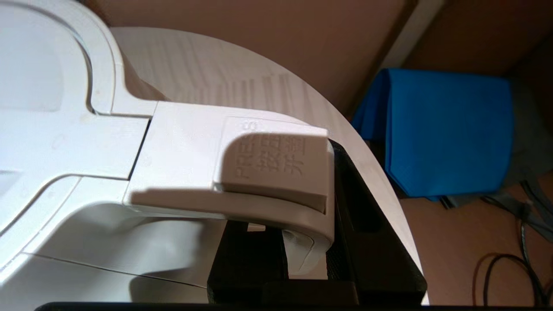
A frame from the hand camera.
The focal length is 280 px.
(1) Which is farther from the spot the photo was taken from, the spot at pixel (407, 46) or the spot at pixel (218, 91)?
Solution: spot at pixel (407, 46)
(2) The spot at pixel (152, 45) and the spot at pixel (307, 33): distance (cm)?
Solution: 26.5
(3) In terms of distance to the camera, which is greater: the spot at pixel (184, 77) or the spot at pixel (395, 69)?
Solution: spot at pixel (395, 69)
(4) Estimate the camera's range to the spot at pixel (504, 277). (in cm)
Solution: 50.6
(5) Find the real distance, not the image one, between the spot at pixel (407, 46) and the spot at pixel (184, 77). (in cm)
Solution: 45.3
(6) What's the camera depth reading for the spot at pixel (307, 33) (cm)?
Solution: 49.1
